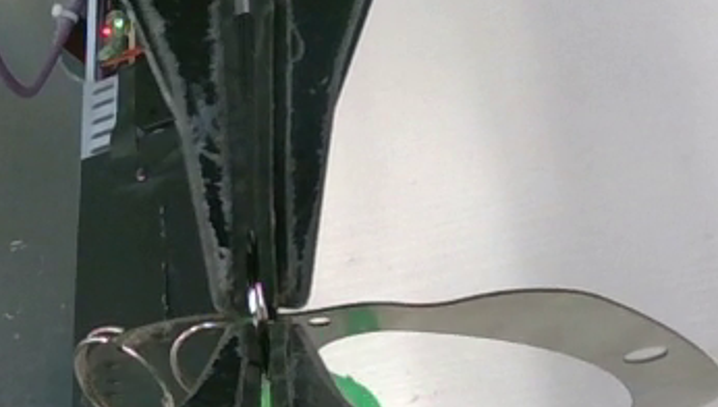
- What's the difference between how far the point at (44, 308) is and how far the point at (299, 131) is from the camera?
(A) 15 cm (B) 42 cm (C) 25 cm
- B
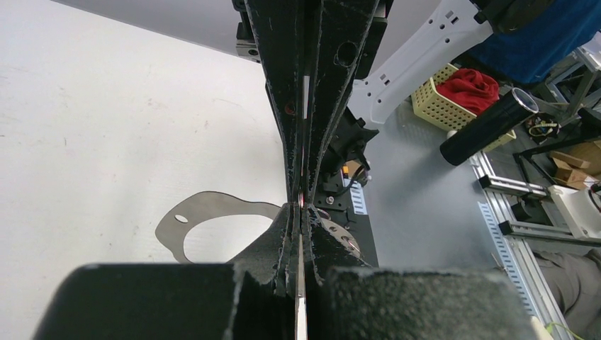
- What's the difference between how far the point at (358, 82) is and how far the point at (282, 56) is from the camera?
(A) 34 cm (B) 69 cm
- A
